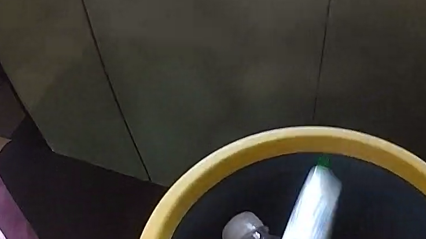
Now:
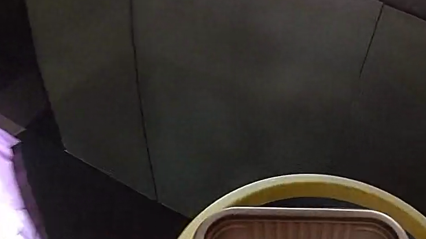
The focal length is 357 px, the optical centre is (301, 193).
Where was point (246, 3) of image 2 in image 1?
out of view
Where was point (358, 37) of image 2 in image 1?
out of view
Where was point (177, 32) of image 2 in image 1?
[132, 7]
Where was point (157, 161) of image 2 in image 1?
[141, 141]
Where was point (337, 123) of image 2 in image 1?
[315, 68]
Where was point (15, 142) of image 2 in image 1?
out of view
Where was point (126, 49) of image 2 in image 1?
[86, 36]
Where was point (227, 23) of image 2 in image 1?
out of view
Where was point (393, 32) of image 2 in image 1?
out of view
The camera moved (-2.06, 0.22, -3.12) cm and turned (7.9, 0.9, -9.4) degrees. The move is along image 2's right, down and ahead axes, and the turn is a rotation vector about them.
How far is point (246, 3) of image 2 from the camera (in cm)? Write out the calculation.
In image 1: out of view, so can't triangulate
Depth ≈ 43.9 cm
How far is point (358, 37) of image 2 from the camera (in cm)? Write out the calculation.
In image 1: out of view, so can't triangulate
Depth ≈ 42.1 cm
